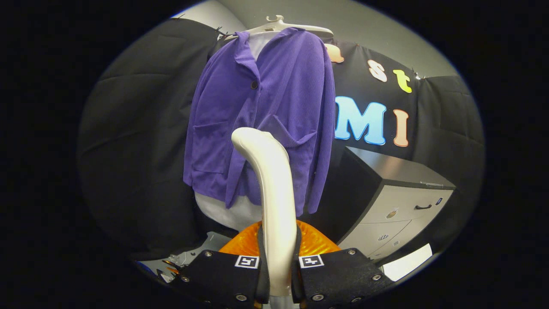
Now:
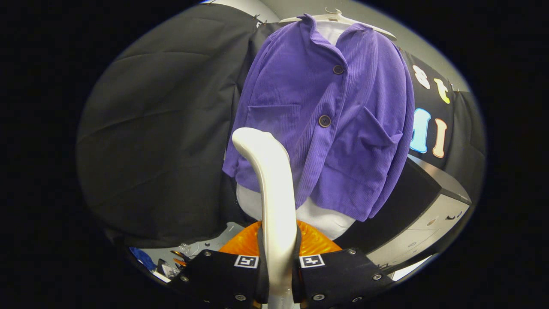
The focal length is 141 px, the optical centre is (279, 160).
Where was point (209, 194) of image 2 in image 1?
[182, 206]
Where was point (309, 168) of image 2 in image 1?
[231, 172]
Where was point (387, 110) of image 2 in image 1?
[299, 113]
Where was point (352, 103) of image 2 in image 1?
[267, 113]
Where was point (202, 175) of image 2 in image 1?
[174, 188]
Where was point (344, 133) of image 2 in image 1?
hidden
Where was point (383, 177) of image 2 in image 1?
[303, 174]
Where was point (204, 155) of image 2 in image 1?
[173, 169]
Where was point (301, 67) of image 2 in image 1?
[228, 88]
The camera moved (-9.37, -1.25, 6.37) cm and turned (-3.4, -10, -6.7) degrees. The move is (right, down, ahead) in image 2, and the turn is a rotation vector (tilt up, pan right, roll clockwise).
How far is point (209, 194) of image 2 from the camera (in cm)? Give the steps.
Match in image 1: (182, 206)
Lens distortion: too large to triangulate
Estimated depth ≈ 74.3 cm
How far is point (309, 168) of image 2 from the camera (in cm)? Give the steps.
Match in image 1: (231, 172)
Lens distortion: small
Corrected for the turn = (231, 172) rotated by (3.4, 10, 6.7) degrees = (257, 159)
Disparity in x = 257 − 309 = -52 px
Pixels from centre = 257 − 279 = -22 px
Depth = (focal length × move right − pixels from centre × move ahead) ÷ disparity = (141 × (-9.37) − (-22) × 6.37) ÷ (-52) = (-1321.17 − (-140.14)) ÷ (-52) = -1181.03 ÷ (-52) = 22.7 cm
